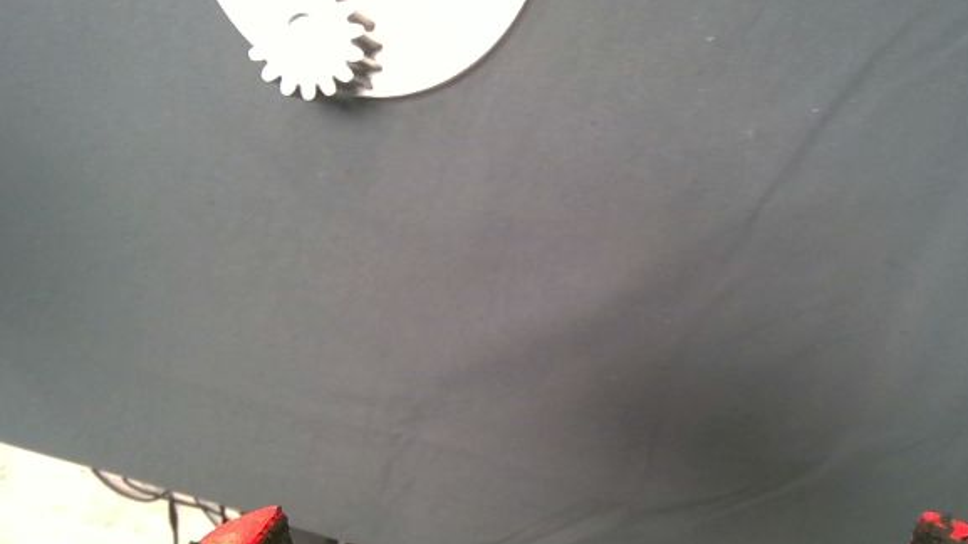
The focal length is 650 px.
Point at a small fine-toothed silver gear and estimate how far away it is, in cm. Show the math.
Position in the image: (319, 51)
Edges: (284, 93), (364, 16)
Apparent span = √((364 − 284)² + (93 − 16)²) = 111 px
Physical span ≈ 4.4 cm
Distance = focal length × physical span / apparent span = 650 × 4.4 / 111 = 25.8 cm
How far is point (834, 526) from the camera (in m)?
0.32
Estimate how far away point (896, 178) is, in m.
0.27
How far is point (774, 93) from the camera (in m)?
0.26
